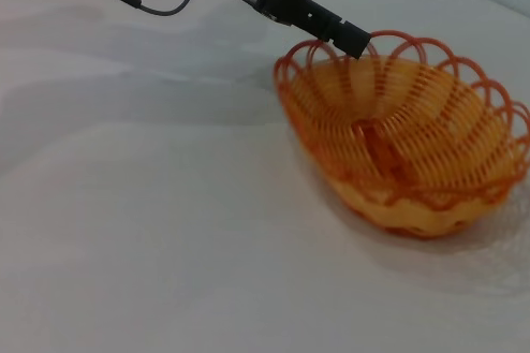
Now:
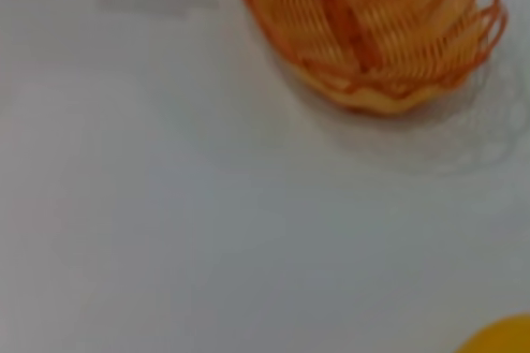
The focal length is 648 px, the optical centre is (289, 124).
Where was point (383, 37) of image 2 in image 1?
[423, 167]
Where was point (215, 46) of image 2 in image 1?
[260, 173]
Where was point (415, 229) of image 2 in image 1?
[462, 348]
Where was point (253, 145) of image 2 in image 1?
[293, 261]
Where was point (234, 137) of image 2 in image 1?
[275, 254]
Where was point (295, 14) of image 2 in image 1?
[338, 146]
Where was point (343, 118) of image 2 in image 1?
[385, 239]
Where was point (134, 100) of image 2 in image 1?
[180, 218]
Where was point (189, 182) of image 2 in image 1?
[228, 294]
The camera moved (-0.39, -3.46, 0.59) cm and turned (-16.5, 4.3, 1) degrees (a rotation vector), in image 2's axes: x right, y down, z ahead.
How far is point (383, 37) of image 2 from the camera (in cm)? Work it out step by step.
Match in image 1: (423, 167)
Lens distortion: small
With the camera's turn undone = (423, 167) rotated by (16.5, -4.3, -1) degrees = (374, -23)
Shift in y = -23 − 37 = -60 px
Pixels from centre = -23 − 124 = -147 px
Depth = (focal length × move down − pixels from centre × move ahead) / shift = (648 × (-3.46) − (-147) × 0.59) / (-60) = (-2242.08 − (-86.73)) / (-60) = -2155.35 / (-60) = 35.9 cm
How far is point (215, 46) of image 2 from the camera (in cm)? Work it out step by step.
Match in image 1: (260, 173)
Lens distortion: small
With the camera's turn undone = (260, 173) rotated by (16.5, -4.3, -1) degrees = (209, -15)
Shift in y = -15 − 46 = -61 px
Pixels from centre = -15 − 124 = -139 px
Depth = (focal length × move down − pixels from centre × move ahead) / shift = (648 × (-3.46) − (-139) × 0.59) / (-61) = (-2242.08 − (-82.01)) / (-61) = -2160.07 / (-61) = 35.4 cm
